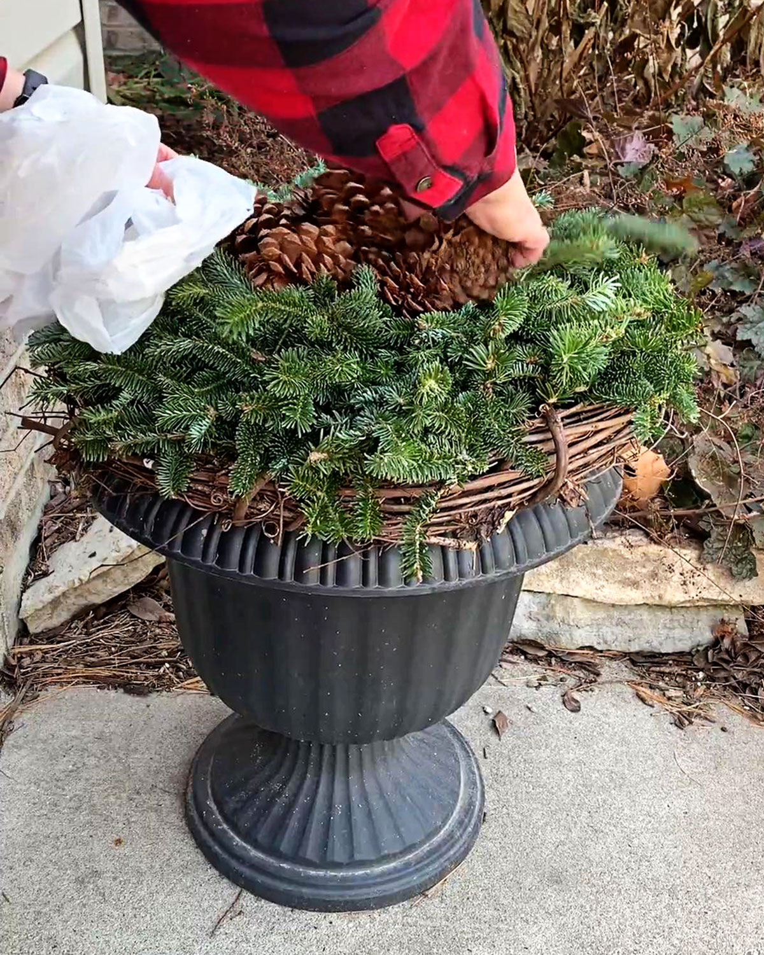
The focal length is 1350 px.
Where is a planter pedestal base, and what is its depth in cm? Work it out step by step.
Position in the image: (335, 813)
Opposite edges: (186, 810), (481, 819)
Apparent size = sqrt((481 - 186)^2 + (819 - 810)^2) = 295 px
True size ≈ 30.4 cm
Distance from the camera = focal length * true size / apparent size = 1350 * 30.4 / 295 = 139.1 cm
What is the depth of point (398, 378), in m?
1.03
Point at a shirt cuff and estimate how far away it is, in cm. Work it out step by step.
Position in the image: (442, 177)
Opposite edges: (388, 166), (512, 175)
Apparent size = sqrt((512 - 388)^2 + (175 - 166)^2) = 124 px
True size ≈ 8.5 cm
Distance from the camera = focal length * true size / apparent size = 1350 * 8.5 / 124 = 92.5 cm
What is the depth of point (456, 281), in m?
1.07
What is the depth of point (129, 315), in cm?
103.8
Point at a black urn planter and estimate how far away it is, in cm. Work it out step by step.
Position in the image: (341, 695)
Opposite edges: (299, 905), (368, 550)
Apparent size = sqrt((368 - 299)^2 + (905 - 550)^2) = 362 px
True size ≈ 33.1 cm
Distance from the camera = focal length * true size / apparent size = 1350 * 33.1 / 362 = 123.4 cm
